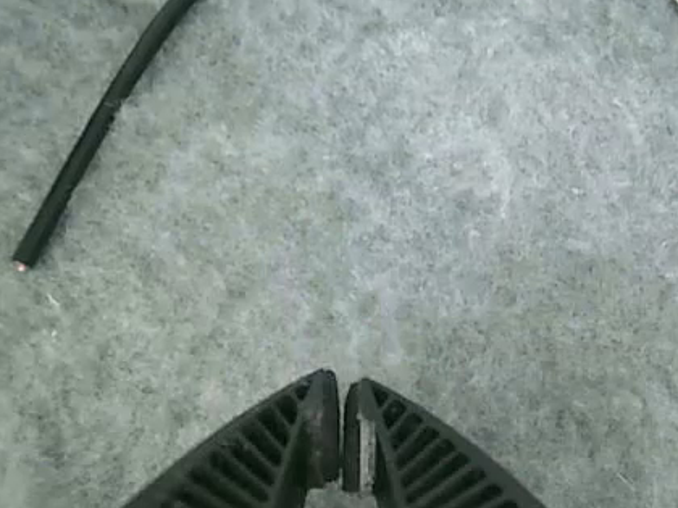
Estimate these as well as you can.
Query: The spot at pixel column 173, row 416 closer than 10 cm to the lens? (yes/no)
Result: no
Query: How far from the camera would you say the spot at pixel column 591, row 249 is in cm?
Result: 18.1 cm
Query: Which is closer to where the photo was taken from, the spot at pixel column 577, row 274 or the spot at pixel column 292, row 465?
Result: the spot at pixel column 292, row 465
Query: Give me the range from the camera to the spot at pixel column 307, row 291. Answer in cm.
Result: 16.1 cm
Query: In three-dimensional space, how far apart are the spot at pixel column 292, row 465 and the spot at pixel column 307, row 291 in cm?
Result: 5.6 cm
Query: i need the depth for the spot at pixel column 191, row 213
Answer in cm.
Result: 16.0 cm
